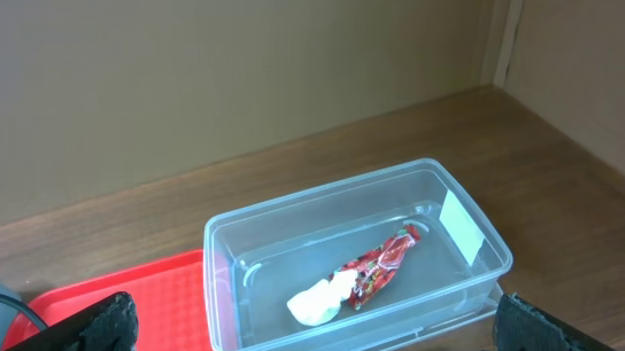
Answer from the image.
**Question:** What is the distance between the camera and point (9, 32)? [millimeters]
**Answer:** 494

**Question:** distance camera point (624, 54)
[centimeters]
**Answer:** 52.2

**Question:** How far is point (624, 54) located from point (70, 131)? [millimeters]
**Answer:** 845

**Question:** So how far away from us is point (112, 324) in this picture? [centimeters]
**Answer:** 8.4

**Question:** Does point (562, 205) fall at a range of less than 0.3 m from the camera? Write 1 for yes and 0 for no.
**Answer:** 0

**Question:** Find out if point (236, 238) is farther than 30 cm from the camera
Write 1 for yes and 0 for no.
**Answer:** 1

